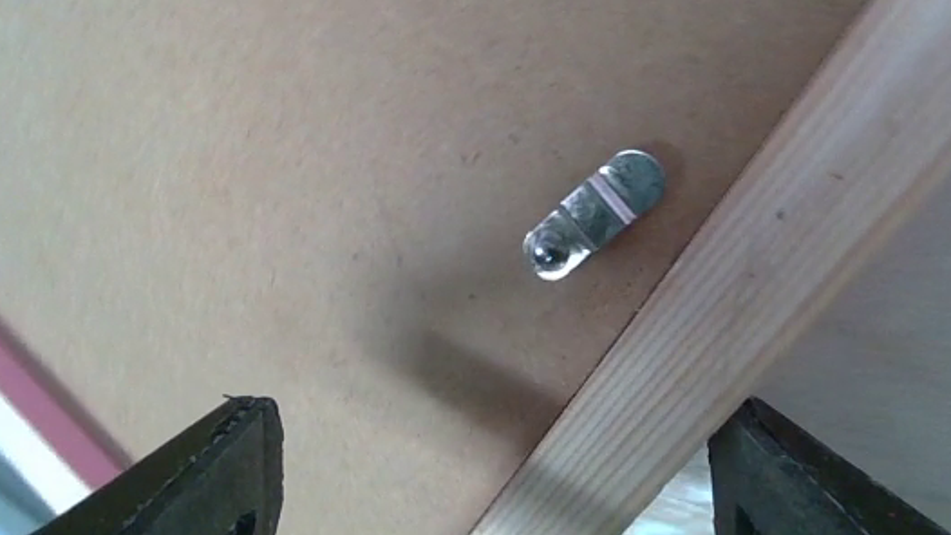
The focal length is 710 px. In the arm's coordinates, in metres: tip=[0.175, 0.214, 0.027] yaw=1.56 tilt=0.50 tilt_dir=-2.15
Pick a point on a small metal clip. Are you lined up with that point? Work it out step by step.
Small metal clip: at (624, 187)
Spot straight below the gripper: (547, 378)
Error right in the picture ≈ 0.012 m
Error up in the picture ≈ 0.032 m
Picture right, in the arm's axes = (cos(yaw), sin(yaw)) = (cos(1.56), sin(1.56)) = (0.011, 1.000)
Picture up, in the arm's axes = (-sin(yaw), cos(yaw)) = (-1.000, 0.011)
Move = error right × picture right + error up × picture up = 0.012 × (0.011, 1.000) + 0.032 × (-1.000, 0.011) = (-0.032, 0.012) m
New position = tip + move = (0.175, 0.214) + (-0.032, 0.012) = (0.143, 0.226) m
Length of the move = √((-0.032)² + 0.012²) = 0.034 m
Lined up (within 0.02 m)? 0.034 ≥ 0.02, so no
